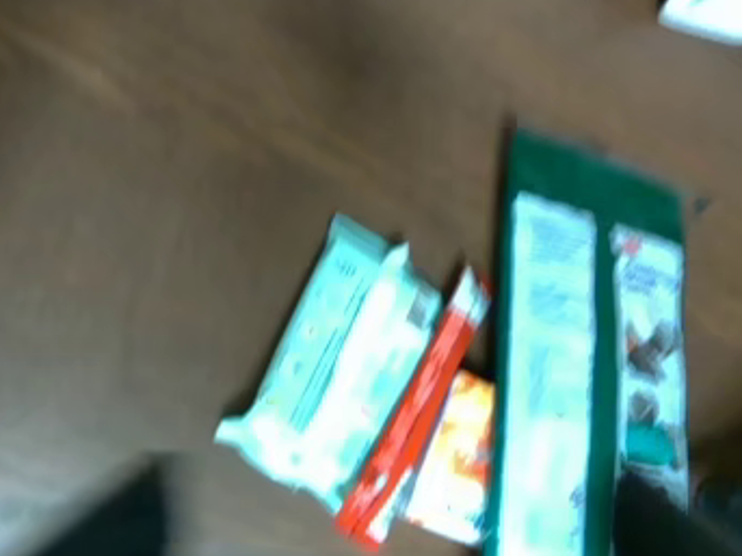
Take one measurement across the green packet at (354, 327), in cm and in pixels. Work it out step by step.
True size ≈ 13.3 cm
Edges: (272, 479), (399, 246)
Size in pixels = √((399 − 272)² + (479 − 246)²) = 265 px
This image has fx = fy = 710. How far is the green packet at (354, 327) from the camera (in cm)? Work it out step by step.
Distance from the camera = focal length × true size / size in pixels = 710 × 13.3 / 265 = 35.6 cm
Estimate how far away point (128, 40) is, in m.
0.358
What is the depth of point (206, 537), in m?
0.330
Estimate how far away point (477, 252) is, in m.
0.399
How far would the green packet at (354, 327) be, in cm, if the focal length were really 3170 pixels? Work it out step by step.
Distance from the camera = focal length × true size / size in pixels = 3170 × 13.3 / 265 = 159.1 cm
